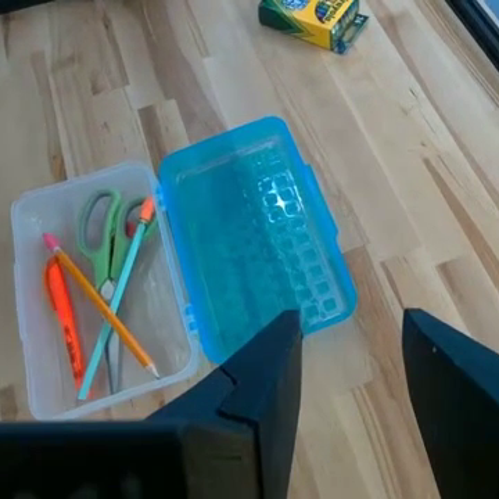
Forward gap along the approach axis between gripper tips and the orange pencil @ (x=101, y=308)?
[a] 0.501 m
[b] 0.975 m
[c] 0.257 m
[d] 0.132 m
c

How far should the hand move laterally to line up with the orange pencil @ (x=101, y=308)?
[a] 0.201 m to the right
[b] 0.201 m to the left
b

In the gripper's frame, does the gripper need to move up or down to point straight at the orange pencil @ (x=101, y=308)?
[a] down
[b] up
a

